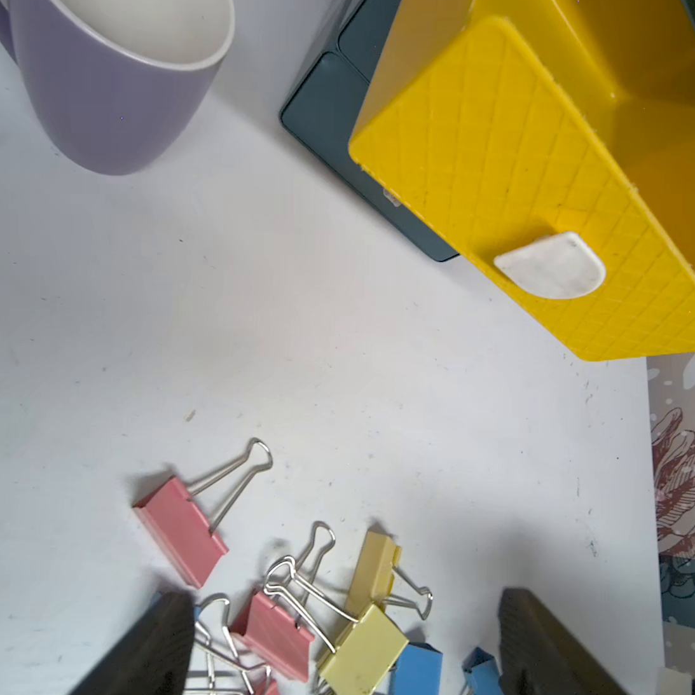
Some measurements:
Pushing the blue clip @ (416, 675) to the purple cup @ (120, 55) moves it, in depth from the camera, closer
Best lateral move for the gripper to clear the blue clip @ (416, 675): left.
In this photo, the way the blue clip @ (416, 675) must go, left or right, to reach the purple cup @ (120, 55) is left.
